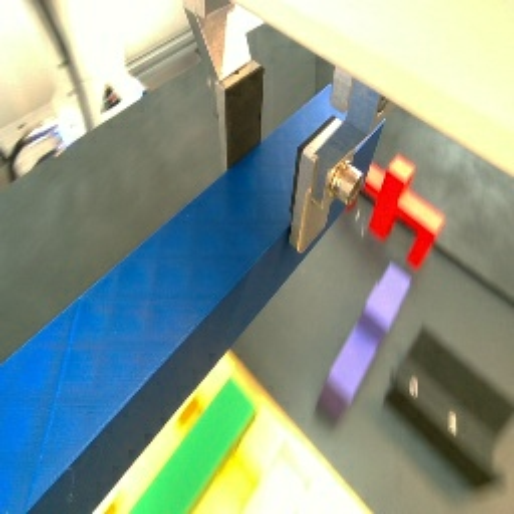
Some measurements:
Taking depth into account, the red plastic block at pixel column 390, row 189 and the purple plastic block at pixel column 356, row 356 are 21.7 cm apart.
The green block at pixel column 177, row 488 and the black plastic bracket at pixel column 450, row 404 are 33.8 cm apart.
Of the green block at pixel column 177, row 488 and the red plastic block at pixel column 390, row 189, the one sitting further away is the red plastic block.
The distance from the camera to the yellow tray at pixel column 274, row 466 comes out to 31.9 cm.
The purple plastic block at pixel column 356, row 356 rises 10.0 cm from the table.
